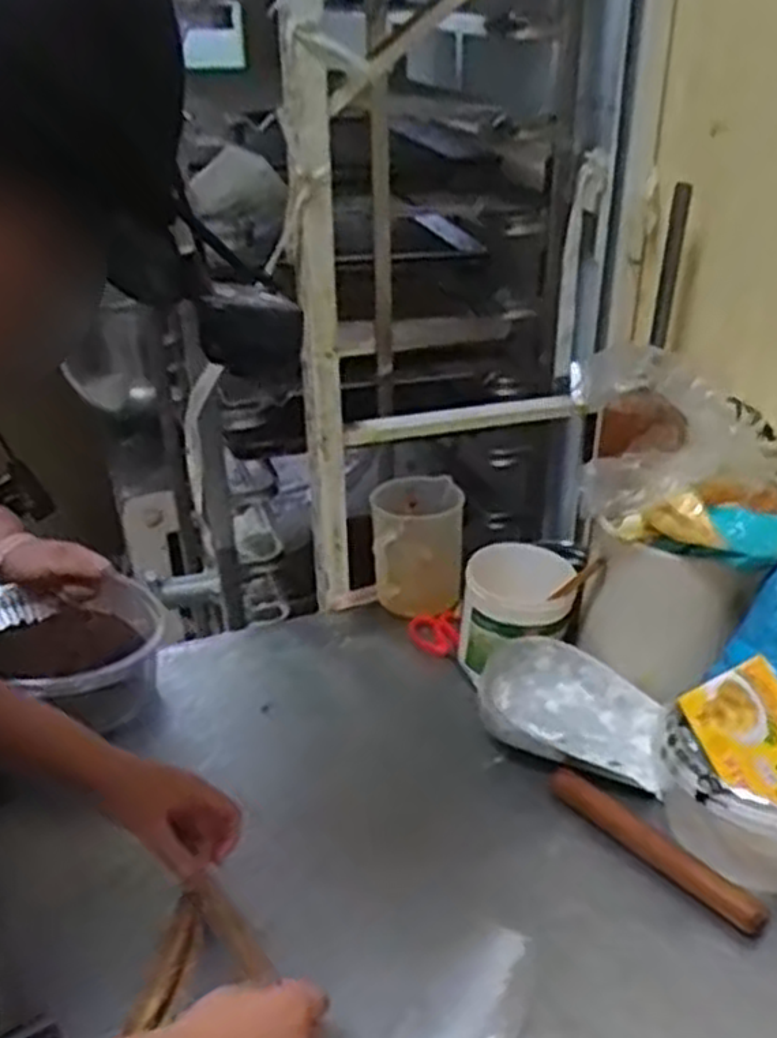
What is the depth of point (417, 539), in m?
1.142
